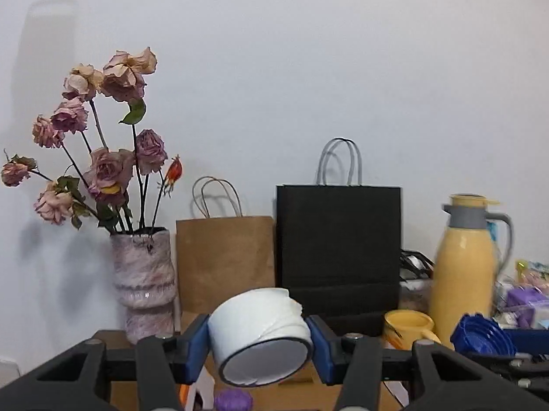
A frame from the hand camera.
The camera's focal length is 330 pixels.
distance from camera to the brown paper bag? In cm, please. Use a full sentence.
The depth of the brown paper bag is 67.1 cm.
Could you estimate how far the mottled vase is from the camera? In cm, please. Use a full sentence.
The mottled vase sits 60.3 cm from the camera.
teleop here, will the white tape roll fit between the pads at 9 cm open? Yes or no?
yes
